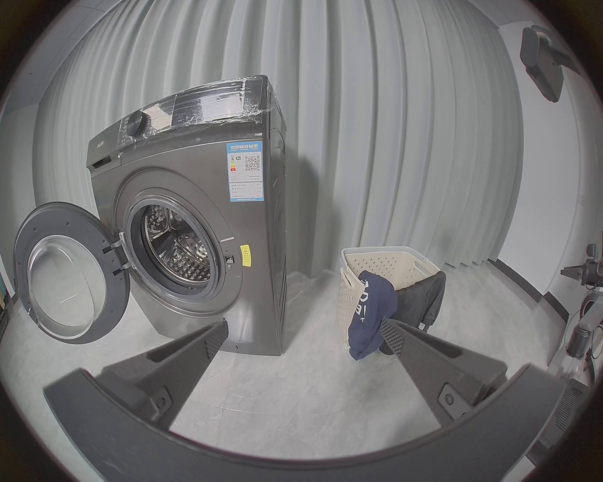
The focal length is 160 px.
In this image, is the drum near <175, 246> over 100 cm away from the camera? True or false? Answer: false
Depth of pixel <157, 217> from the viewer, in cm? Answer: The depth is 57 cm.
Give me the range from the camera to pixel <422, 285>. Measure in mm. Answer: 482 mm or so.
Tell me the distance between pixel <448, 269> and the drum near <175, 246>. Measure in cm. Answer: They're about 196 cm apart.
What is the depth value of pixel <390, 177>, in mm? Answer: Looks like 781 mm.
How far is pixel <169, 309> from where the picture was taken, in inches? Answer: That's 18 in.
